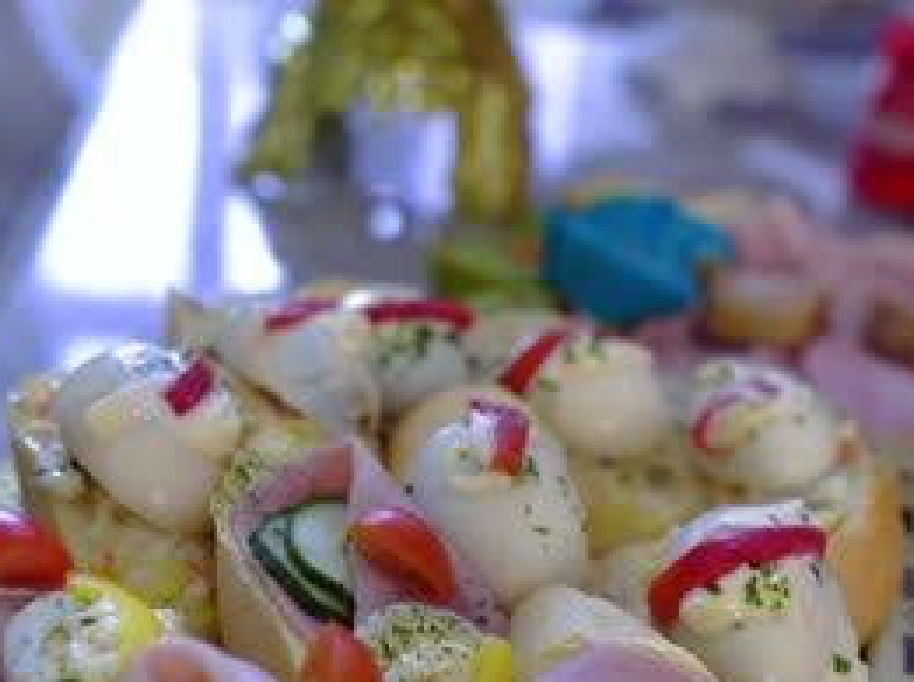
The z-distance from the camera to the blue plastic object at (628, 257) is 63.9 cm.
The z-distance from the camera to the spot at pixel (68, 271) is 64.0 cm.
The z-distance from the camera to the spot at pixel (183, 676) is 37.4 cm.
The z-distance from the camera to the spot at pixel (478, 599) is 44.2 cm.
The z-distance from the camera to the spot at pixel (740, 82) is 97.5 cm.
